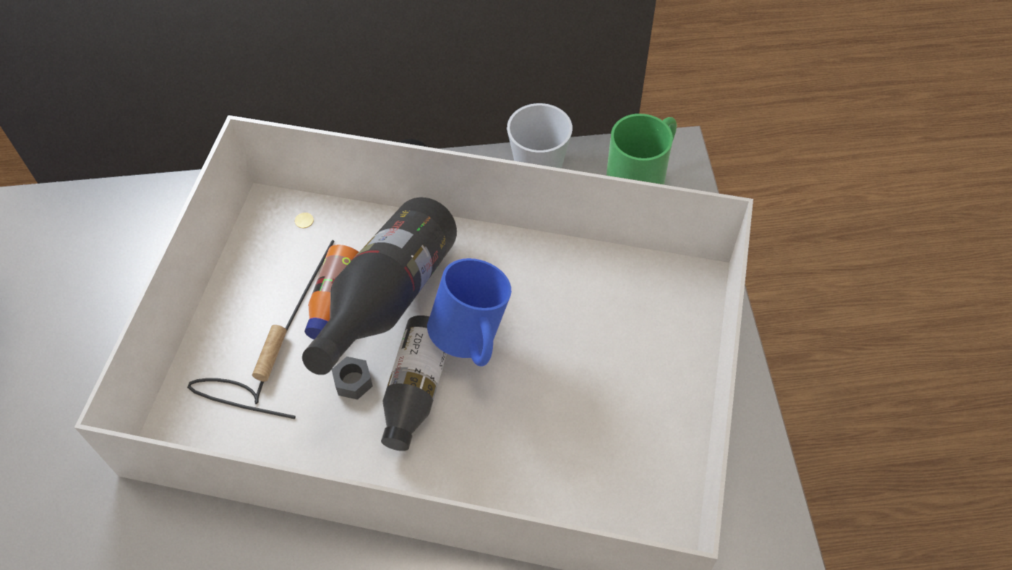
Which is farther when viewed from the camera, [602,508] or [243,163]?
[243,163]

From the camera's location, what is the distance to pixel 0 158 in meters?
2.11

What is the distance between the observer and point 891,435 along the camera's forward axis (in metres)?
1.74

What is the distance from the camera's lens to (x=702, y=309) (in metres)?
1.12

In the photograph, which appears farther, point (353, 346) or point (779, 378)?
point (779, 378)

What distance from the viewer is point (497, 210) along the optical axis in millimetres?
1164

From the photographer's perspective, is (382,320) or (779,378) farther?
(779,378)

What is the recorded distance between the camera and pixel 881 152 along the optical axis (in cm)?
209.0

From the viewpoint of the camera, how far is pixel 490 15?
4.894 feet

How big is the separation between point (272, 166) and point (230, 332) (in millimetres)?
215

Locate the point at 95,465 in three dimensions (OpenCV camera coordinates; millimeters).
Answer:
(-430, 189, 1025)

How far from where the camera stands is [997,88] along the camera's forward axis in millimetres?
2188

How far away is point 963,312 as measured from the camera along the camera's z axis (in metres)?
1.87

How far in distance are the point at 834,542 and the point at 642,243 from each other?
77.6 centimetres

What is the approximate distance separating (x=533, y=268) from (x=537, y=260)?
0.041 feet

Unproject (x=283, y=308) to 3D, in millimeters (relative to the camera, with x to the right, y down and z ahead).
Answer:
(-255, 27, 1124)

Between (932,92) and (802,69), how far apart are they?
0.941 feet
